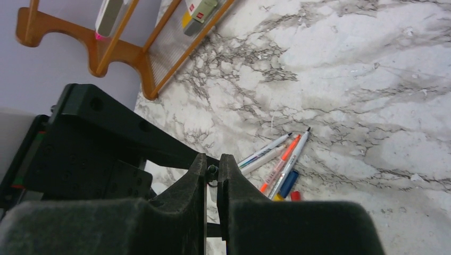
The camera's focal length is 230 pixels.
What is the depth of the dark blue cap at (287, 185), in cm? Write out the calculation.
Actual size ≈ 4.3 cm
Edges: (282, 195), (296, 170)
Size in pixels = √((296 − 282)² + (195 − 170)²) = 29 px
Depth = focal length × actual size ÷ size in pixels = 230 × 4.3 ÷ 29 = 34.1 cm
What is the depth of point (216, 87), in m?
0.478
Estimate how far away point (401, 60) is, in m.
0.257
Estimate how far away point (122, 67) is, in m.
0.734
